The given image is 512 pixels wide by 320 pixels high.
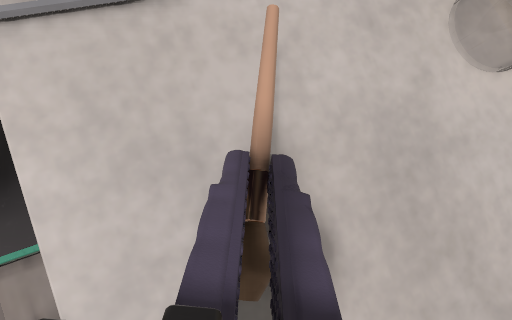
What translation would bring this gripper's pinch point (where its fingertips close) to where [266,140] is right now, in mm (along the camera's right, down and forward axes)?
(4, -14, 0)

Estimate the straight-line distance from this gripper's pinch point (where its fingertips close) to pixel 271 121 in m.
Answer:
0.025

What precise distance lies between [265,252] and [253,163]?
43mm

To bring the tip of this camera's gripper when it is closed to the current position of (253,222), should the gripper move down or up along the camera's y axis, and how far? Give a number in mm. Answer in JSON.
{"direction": "down", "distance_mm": 26}

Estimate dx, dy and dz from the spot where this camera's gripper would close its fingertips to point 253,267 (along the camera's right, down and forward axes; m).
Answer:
(-0.003, 0.045, -0.018)

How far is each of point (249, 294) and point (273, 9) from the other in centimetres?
15.4

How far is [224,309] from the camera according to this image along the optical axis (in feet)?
0.252

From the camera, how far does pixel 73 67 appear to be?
220 millimetres

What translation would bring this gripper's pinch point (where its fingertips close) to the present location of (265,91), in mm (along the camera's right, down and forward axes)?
(4, -40, 7)

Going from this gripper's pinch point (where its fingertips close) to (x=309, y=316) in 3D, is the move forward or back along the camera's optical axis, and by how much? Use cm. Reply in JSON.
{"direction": "back", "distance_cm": 9.2}

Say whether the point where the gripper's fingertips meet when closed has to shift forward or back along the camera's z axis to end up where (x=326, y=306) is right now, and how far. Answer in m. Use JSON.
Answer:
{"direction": "back", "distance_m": 0.088}

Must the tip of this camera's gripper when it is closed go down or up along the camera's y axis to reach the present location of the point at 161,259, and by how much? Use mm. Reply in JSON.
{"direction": "down", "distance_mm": 60}

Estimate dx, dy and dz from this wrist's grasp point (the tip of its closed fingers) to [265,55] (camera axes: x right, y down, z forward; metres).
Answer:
(0.004, -0.061, 0.014)

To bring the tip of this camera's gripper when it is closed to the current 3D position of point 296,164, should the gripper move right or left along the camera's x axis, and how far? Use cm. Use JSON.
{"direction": "right", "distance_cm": 2.8}

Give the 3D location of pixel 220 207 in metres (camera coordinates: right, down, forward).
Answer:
(-0.012, 0.016, 0.114)

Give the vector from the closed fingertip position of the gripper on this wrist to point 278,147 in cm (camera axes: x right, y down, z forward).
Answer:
(1.5, -1.3, 7.4)

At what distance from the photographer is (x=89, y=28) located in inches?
8.91

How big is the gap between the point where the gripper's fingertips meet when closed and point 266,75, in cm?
5.0

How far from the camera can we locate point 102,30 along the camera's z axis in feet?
0.748
